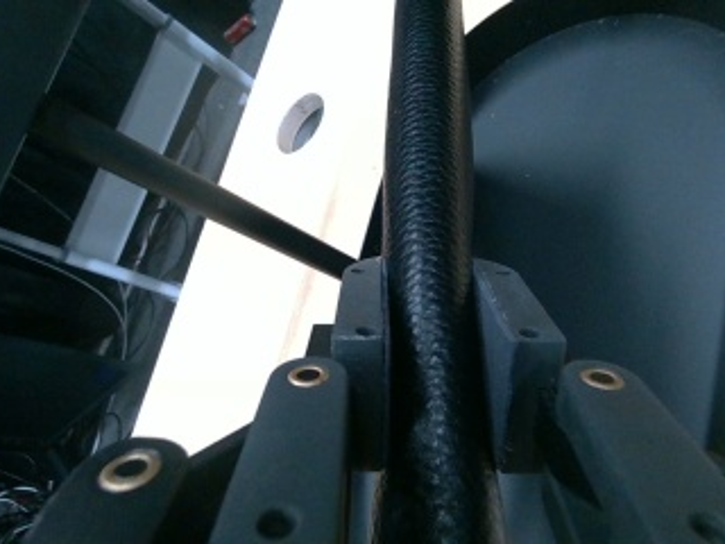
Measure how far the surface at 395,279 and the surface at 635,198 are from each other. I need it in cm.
roughly 14.1 cm
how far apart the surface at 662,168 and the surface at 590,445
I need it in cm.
roughly 17.1 cm
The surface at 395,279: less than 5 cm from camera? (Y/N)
N
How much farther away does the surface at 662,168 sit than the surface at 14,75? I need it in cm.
Around 7.2 cm, I think.
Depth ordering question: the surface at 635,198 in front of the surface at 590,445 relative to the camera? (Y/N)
N
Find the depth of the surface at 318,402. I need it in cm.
It's 6.6 cm away.
